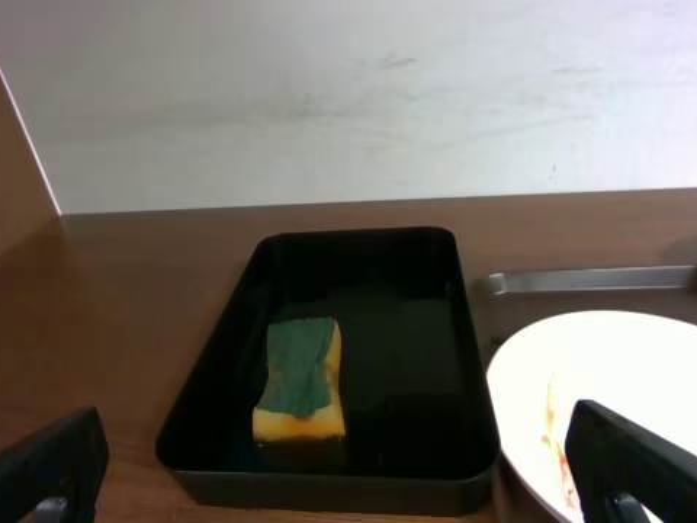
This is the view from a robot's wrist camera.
- which is nearer, pixel [633, 414] or pixel [356, 51]
= pixel [633, 414]
- What's the depth of pixel [356, 375] in this frame, in cm? Just the number.
= 34.7
- Check whether the distance from the camera to pixel [324, 114] exceeds 100 cm.
= No.
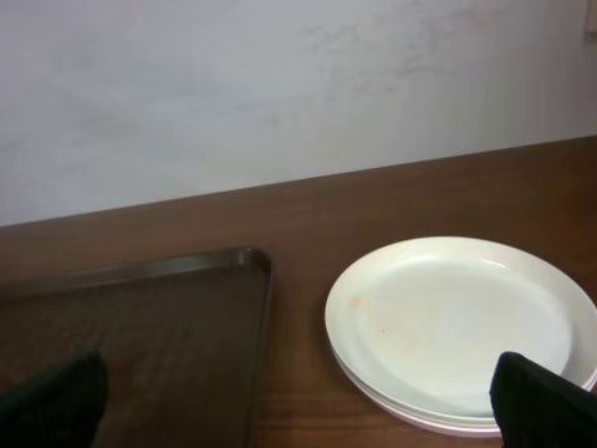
- which is nearer, pixel [113, 411] or pixel [27, 245]
= pixel [113, 411]
- What's the depth of pixel [82, 230] in this frame, in cm? Just the number.
= 62.0
- Check whether the distance from the camera to pixel [118, 426] exceeds 50 cm.
= No.
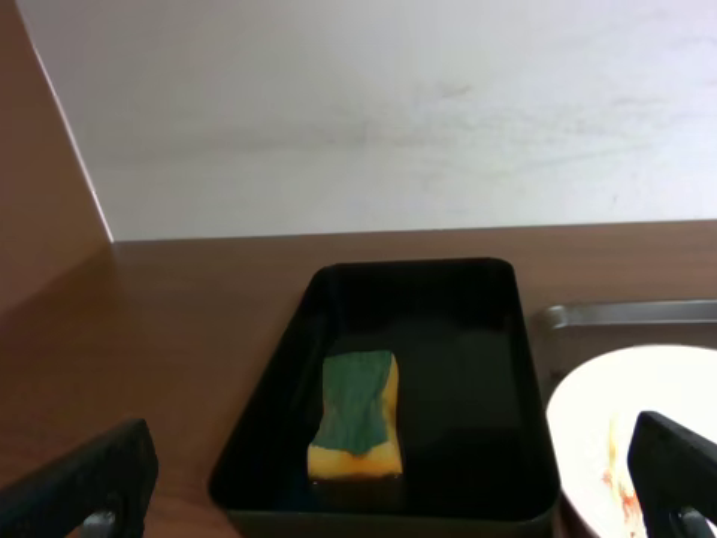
- which is nearer, pixel [407, 50] or pixel [622, 329]
= pixel [622, 329]
- What's the depth of pixel [312, 259] in this frame, in cm? Just the number.
= 59.6
- Check whether the distance from the camera to pixel [17, 205] exceeds 40 cm.
= Yes.
